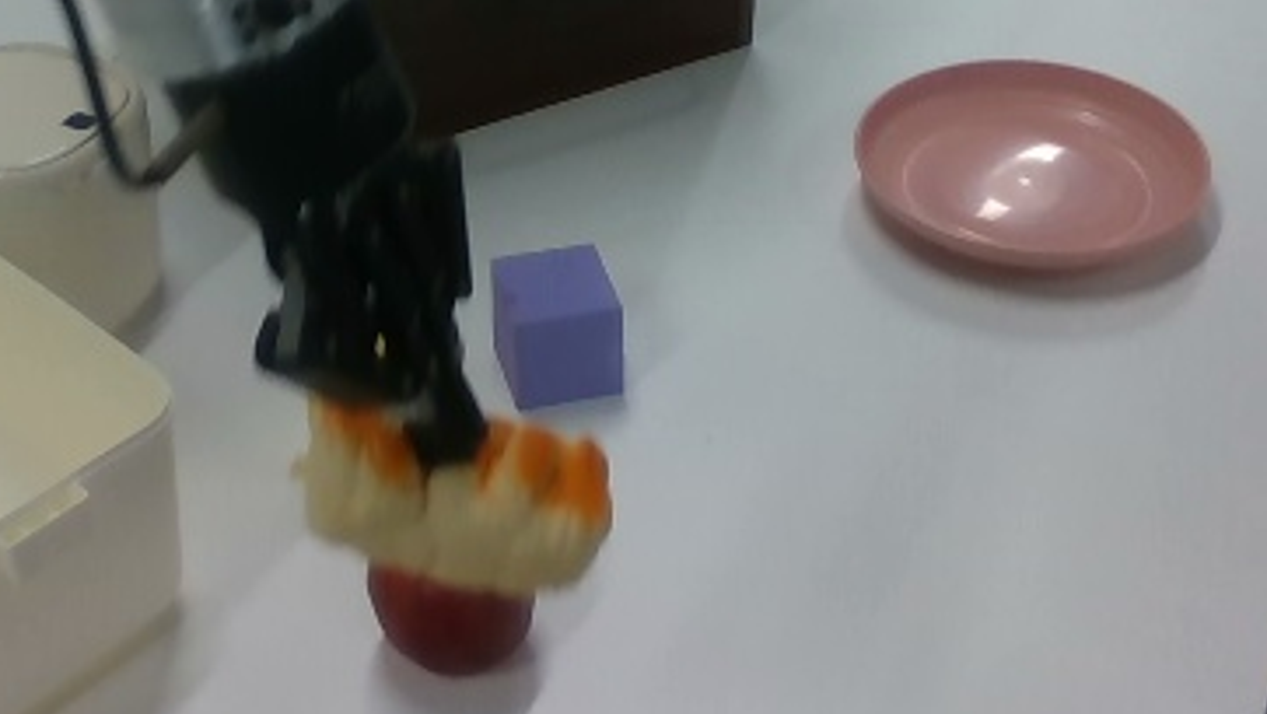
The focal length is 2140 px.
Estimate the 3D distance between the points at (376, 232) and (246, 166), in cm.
5.2
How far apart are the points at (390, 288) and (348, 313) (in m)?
0.019
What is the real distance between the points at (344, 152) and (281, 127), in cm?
2.2
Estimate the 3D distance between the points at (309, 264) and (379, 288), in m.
0.036
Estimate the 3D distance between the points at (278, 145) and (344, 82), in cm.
2.9
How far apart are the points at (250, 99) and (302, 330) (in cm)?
7.7
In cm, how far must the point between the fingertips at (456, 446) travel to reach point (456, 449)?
1.4
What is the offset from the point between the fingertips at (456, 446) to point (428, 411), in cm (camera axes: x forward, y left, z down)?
-2.5, 1.1, -1.7
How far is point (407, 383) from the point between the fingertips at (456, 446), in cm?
5.9
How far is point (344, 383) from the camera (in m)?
0.701
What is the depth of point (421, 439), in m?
0.747
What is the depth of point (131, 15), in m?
0.663
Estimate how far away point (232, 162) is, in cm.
68.5
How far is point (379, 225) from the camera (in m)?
0.705
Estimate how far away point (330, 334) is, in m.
0.684
